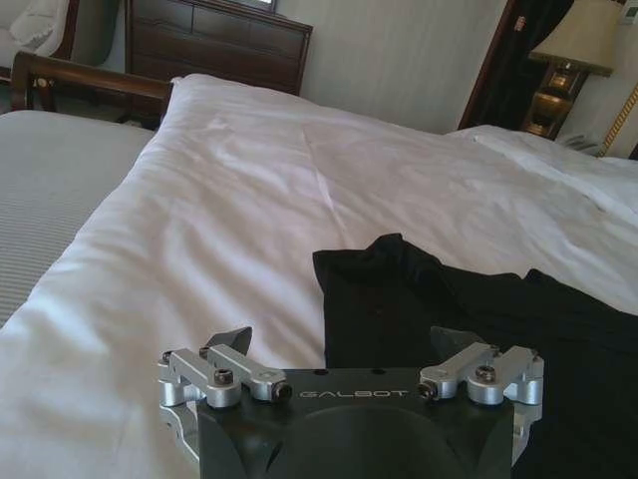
the surface at (539, 332) z-depth	1.4 feet
farther item, the surface at (505, 22) vs the surface at (98, 304)	The surface at (505, 22)
the surface at (564, 163)/the surface at (515, 72) closer to camera	The surface at (564, 163)
the surface at (103, 185) z-depth	2.8 feet
range the surface at (103, 185) to the surface at (539, 332)	2.9 feet
line length the surface at (505, 22) to the surface at (515, 72)	1.3 feet
